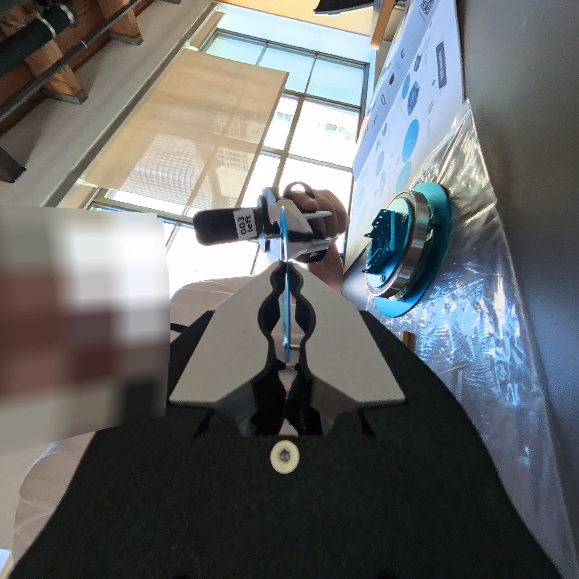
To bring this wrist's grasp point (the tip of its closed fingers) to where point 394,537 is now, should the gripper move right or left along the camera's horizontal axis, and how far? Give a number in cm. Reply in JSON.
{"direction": "right", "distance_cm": 1.8}

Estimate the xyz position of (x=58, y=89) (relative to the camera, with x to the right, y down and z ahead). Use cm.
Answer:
(-209.4, -181.6, 220.1)

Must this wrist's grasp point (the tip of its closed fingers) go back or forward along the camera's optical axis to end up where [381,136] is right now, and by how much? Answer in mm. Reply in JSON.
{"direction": "forward", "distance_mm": 221}

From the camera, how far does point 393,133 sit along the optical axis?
32.1cm

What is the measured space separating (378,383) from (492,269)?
10.0 centimetres

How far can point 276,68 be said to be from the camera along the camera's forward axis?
3.453 meters

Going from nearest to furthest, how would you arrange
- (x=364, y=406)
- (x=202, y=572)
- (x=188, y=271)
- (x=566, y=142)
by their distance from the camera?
(x=202, y=572), (x=364, y=406), (x=566, y=142), (x=188, y=271)

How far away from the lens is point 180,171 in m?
2.250

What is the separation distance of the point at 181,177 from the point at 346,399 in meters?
2.613

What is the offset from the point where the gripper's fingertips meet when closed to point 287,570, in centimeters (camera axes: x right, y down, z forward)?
(0.0, 5.8, -11.5)

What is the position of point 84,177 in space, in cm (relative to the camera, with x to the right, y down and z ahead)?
(-174.1, -95.0, 206.5)

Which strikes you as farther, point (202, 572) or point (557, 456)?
point (557, 456)

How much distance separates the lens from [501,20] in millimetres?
157

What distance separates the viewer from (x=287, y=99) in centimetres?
318.0

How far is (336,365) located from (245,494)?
3.9 centimetres

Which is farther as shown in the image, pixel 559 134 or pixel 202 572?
pixel 559 134

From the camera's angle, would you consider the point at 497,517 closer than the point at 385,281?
Yes

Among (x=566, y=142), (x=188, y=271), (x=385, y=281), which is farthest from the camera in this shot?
(x=188, y=271)

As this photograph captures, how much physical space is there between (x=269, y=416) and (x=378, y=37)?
42.15 inches

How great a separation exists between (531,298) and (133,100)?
343.6 cm

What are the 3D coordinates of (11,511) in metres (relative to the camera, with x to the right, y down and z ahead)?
(-1.368, 1.089, 1.193)

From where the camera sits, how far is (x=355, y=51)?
3544 millimetres

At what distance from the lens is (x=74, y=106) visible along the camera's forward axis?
2.272m

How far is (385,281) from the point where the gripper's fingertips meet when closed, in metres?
0.095

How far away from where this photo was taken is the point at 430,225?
0.185 m

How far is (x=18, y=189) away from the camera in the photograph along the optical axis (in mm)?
1857

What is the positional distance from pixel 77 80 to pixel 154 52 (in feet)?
3.440
